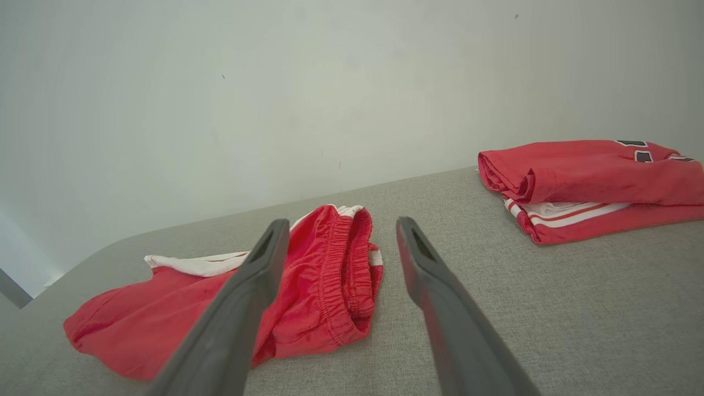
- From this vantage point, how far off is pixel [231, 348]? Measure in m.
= 0.062
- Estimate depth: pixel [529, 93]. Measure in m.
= 0.524
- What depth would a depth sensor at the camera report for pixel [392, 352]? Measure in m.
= 0.199
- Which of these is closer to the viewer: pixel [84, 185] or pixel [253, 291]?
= pixel [253, 291]
